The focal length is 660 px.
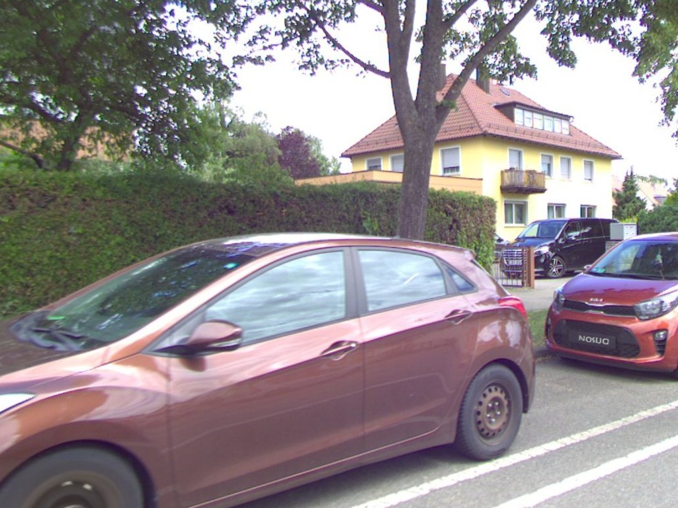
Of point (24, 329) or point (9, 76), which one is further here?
point (9, 76)

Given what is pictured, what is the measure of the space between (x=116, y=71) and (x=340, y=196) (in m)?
4.03

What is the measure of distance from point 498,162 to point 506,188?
1482 mm

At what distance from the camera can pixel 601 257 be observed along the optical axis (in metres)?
7.87

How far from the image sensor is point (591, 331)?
6809mm

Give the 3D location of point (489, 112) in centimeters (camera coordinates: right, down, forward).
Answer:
(873, -786, 3709)

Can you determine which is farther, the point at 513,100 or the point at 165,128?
the point at 513,100

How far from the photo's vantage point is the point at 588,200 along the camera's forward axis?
41681 millimetres

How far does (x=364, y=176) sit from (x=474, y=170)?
23765mm

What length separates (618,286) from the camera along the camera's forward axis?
6.84m

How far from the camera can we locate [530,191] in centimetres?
3619

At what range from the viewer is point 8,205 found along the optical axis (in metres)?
8.82

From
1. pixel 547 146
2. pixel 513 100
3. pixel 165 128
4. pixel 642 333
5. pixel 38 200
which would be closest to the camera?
pixel 642 333

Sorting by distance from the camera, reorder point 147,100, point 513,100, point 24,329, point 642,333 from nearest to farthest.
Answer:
point 24,329
point 642,333
point 147,100
point 513,100

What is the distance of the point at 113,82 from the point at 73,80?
1.33 m

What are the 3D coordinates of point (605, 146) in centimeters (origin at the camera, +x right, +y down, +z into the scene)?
(1812, -704, 4328)

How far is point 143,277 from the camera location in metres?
4.29

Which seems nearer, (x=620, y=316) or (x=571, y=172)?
(x=620, y=316)

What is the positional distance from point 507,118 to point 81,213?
32395mm

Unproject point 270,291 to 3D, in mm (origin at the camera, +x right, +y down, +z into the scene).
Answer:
(-469, 251, 4644)

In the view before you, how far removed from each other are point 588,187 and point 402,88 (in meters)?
37.1

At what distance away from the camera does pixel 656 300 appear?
6566 millimetres

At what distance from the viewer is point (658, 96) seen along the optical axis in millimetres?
24176
